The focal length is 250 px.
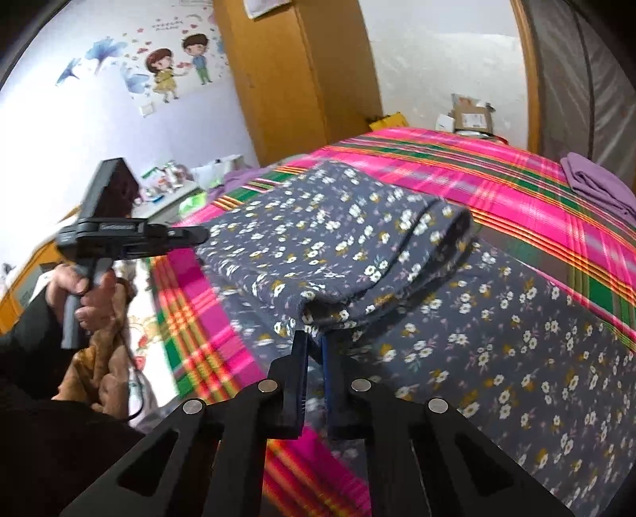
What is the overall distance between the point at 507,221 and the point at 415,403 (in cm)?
24.4

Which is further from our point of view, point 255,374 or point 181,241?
point 181,241

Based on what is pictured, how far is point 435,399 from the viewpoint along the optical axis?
0.208ft

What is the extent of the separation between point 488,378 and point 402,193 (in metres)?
0.151

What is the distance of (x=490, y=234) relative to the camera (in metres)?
0.197

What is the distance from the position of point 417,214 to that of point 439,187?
168 mm

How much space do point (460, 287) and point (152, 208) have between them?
1356 mm

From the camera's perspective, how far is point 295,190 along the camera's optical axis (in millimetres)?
264

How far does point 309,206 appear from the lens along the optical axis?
0.236 m

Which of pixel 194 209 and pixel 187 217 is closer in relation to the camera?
pixel 187 217

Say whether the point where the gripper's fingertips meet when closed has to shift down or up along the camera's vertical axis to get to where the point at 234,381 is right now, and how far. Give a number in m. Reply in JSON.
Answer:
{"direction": "down", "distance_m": 0.035}

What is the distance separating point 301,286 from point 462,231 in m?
0.126

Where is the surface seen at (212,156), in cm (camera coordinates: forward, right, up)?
(151.3, -75.7, 83.9)

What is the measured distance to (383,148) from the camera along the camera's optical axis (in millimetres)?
452

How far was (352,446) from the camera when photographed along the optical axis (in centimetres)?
9.4

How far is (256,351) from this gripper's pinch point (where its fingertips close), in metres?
0.048

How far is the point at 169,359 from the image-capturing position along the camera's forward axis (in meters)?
0.169

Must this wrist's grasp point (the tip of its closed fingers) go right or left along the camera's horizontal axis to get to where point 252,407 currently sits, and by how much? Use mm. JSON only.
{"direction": "left", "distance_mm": 20}

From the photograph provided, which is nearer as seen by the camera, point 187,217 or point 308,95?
point 187,217

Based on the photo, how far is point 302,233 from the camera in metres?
0.211

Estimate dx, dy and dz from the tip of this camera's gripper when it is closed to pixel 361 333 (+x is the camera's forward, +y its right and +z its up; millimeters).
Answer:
(16, 26, 0)

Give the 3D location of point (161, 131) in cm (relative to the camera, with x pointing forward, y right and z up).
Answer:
(117.8, -102.6, 93.3)

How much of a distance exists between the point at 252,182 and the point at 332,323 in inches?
16.09

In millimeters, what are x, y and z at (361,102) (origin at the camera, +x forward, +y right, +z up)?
(1194, 265, 1022)

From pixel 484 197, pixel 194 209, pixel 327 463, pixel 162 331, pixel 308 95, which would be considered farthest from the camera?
pixel 308 95

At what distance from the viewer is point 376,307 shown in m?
0.142

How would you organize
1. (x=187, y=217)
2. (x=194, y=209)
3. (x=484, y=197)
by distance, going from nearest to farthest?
1. (x=484, y=197)
2. (x=187, y=217)
3. (x=194, y=209)
